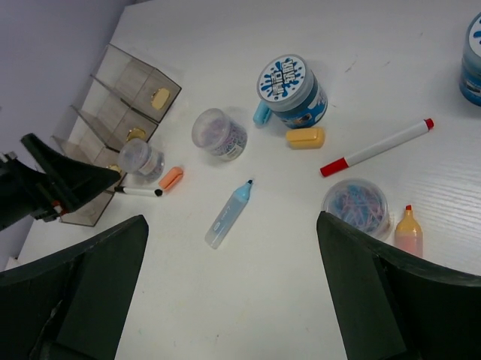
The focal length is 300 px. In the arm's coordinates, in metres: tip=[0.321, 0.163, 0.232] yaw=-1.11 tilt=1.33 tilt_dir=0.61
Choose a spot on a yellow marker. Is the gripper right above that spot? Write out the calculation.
Yellow marker: at (304, 138)
Going straight down, the gripper lands at: (342, 267)
Gap right in the picture ≈ -0.017 m
Gap up in the picture ≈ 0.149 m
Picture right, in the arm's axes = (cos(yaw), sin(yaw)) = (cos(-1.11), sin(-1.11)) = (0.445, -0.896)
Picture up, in the arm's axes = (-sin(yaw), cos(yaw)) = (0.896, 0.445)
Move = gap right × picture right + gap up × picture up = -0.017 × (0.445, -0.896) + 0.149 × (0.896, 0.445) = (0.126, 0.082) m
Target = tip + move = (0.321, 0.163) + (0.126, 0.082) = (0.447, 0.245) m
Distance to move = √(0.126² + 0.082²) = 0.150 m
Lined up (within 0.02 m)? 0.150 ≥ 0.02, so no
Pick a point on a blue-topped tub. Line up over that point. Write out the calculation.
Blue-topped tub: at (288, 84)
Going straight down, the gripper lands at: (342, 267)
Gap right in the picture ≈ -0.009 m
Gap up in the picture ≈ 0.186 m
Picture right, in the arm's axes = (cos(yaw), sin(yaw)) = (cos(-1.11), sin(-1.11)) = (0.445, -0.896)
Picture up, in the arm's axes = (-sin(yaw), cos(yaw)) = (0.896, 0.445)
Move = gap right × picture right + gap up × picture up = -0.009 × (0.445, -0.896) + 0.186 × (0.896, 0.445) = (0.163, 0.091) m
Target = tip + move = (0.321, 0.163) + (0.163, 0.091) = (0.484, 0.254) m
Distance to move = √(0.163² + 0.091²) = 0.187 m
Lined up to begin with (within 0.02 m)? 0.187 ≥ 0.02, so no
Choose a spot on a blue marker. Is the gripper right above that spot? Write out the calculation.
Blue marker: at (229, 214)
Going straight down, the gripper lands at: (342, 267)
Gap right in the picture ≈ -0.133 m
Gap up in the picture ≈ 0.076 m
Picture right, in the arm's axes = (cos(yaw), sin(yaw)) = (cos(-1.11), sin(-1.11)) = (0.445, -0.896)
Picture up, in the arm's axes = (-sin(yaw), cos(yaw)) = (0.896, 0.445)
Move = gap right × picture right + gap up × picture up = -0.133 × (0.445, -0.896) + 0.076 × (0.896, 0.445) = (0.009, 0.153) m
Target = tip + move = (0.321, 0.163) + (0.009, 0.153) = (0.330, 0.316) m
Distance to move = √(0.009² + 0.153²) = 0.153 m
Lined up (within 0.02 m)? 0.153 ≥ 0.02, so no
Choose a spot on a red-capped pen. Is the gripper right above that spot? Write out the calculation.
Red-capped pen: at (375, 148)
Going straight down, the gripper lands at: (342, 267)
Gap right in the picture ≈ 0.056 m
Gap up in the picture ≈ 0.120 m
Picture right, in the arm's axes = (cos(yaw), sin(yaw)) = (cos(-1.11), sin(-1.11)) = (0.445, -0.896)
Picture up, in the arm's axes = (-sin(yaw), cos(yaw)) = (0.896, 0.445)
Move = gap right × picture right + gap up × picture up = 0.056 × (0.445, -0.896) + 0.120 × (0.896, 0.445) = (0.132, 0.003) m
Target = tip + move = (0.321, 0.163) + (0.132, 0.003) = (0.453, 0.166) m
Distance to move = √(0.132² + 0.003²) = 0.132 m
Lined up (within 0.02 m)? 0.132 ≥ 0.02, so no
